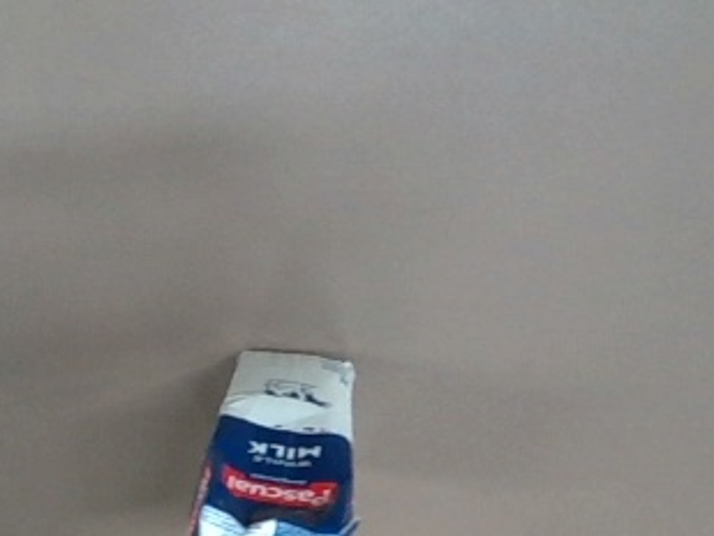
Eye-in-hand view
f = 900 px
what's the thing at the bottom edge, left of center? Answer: a small carton of Pascual whole milk
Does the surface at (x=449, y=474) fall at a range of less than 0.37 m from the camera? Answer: No.
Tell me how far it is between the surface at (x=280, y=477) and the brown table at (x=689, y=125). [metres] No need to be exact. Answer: About 0.33 m.
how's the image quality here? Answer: soft and a bit grainy, dim lighting
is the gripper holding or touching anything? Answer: No gripper fingers are visible in the frame, so I can't see it holding or touching anything.
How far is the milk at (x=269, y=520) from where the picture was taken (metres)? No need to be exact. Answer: About 0.38 m.
